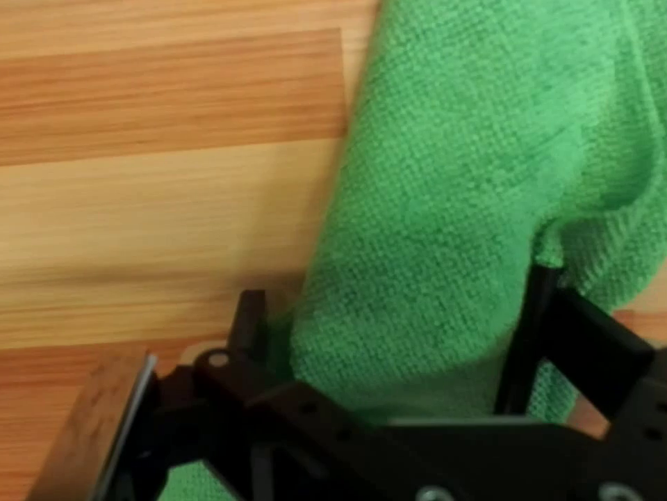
Operator: Along the viewing direction, how far away is pixel <656, 243>?
Robot: approximately 15 cm
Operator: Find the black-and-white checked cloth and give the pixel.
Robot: I can't spot any black-and-white checked cloth.
Operator: Point to the cloth.
Robot: <467, 154>
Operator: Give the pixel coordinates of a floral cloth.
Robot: I can't answer that: there isn't a floral cloth in the photo.
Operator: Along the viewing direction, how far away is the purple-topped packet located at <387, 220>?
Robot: I don't see a purple-topped packet.
